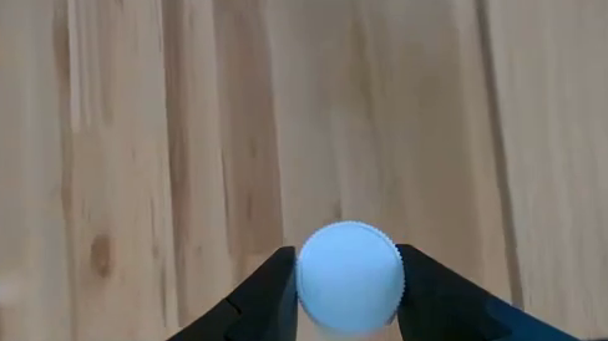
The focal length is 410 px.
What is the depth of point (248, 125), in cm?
30.5
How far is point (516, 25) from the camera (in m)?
0.273
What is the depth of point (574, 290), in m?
0.258
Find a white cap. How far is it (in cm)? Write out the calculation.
Position in the image: (350, 274)
Opposite edges: (350, 222), (350, 334)
Apparent size = 334 - 222 = 112 px
True size ~ 2.6 cm
Distance = focal length * true size / apparent size = 410 * 2.6 / 112 = 9.5 cm
